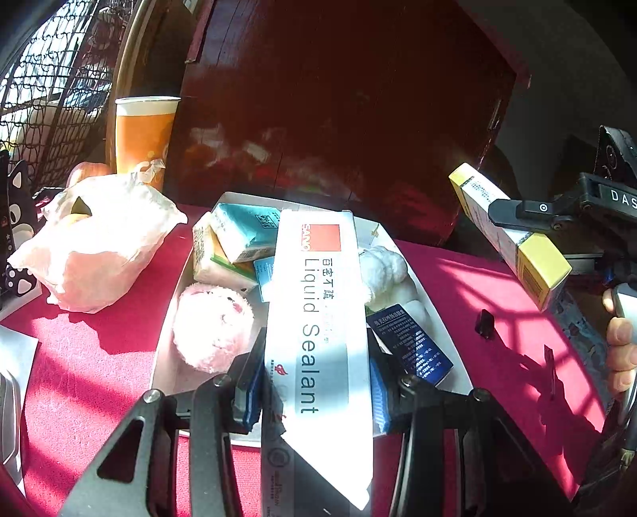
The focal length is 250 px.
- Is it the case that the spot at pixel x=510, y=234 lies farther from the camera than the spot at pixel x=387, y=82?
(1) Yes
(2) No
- 2
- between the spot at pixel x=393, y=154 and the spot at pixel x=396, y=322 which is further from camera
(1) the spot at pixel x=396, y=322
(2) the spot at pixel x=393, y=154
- 2
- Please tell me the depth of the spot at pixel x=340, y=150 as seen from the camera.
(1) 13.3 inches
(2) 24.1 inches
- 1
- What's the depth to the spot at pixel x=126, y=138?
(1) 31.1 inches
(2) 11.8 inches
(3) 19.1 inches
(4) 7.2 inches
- 4
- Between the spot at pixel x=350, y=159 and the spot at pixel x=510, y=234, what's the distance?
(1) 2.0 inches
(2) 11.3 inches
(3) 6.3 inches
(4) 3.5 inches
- 2
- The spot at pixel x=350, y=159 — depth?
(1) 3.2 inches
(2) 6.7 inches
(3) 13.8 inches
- 3
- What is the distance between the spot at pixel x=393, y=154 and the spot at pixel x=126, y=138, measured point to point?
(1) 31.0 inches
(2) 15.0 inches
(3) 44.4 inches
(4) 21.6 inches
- 2
